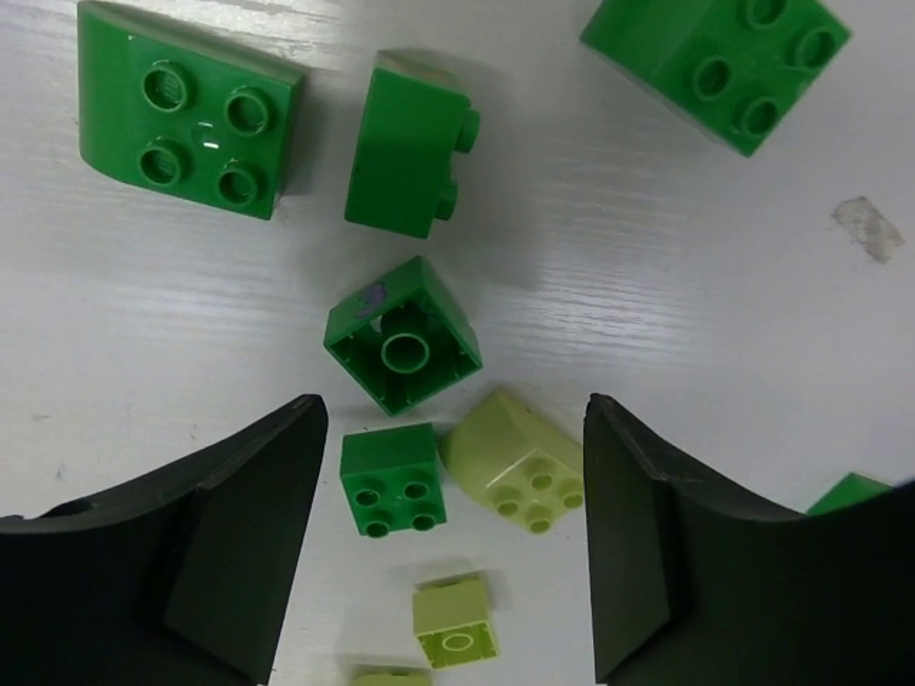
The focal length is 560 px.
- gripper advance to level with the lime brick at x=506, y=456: 0.8 cm
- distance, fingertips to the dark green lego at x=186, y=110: 9.0 cm
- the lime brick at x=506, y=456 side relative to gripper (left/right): right
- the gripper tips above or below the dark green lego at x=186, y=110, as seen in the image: below
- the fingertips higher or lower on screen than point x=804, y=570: higher
